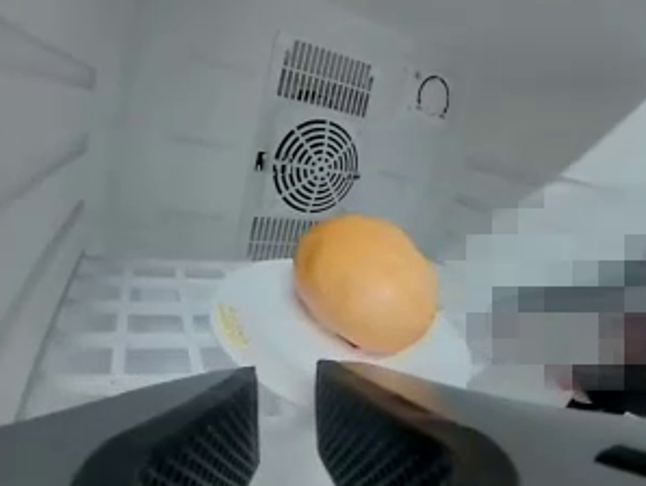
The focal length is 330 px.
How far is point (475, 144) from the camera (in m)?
0.318
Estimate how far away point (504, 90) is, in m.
0.287
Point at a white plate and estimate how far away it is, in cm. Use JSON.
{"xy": [261, 324], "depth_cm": 17.4}
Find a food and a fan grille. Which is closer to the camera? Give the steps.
Food: at (363, 278), depth ≈ 15.1 cm
Fan grille: at (315, 159), depth ≈ 26.5 cm
Comparison: 15.1 < 26.5
Answer: food
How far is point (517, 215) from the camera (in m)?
0.272
